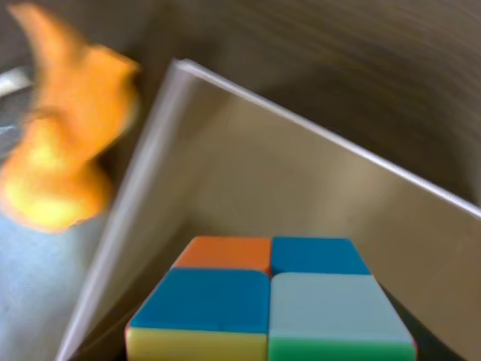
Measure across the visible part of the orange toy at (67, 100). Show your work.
True size ≈ 14.4 cm
Opposite edges: (57, 230), (74, 30)
Size in pixels = √((74 − 57)² + (230 − 30)²) = 201 px
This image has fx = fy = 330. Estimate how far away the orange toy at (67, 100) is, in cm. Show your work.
Distance = focal length × true size ÷ size in pixels = 330 × 14.4 ÷ 201 = 23.6 cm
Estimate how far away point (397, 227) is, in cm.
23.5
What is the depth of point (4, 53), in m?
0.29
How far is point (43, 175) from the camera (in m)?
0.22
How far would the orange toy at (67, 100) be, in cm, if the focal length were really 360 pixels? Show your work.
Distance = focal length × true size ÷ size in pixels = 360 × 14.4 ÷ 201 = 25.8 cm
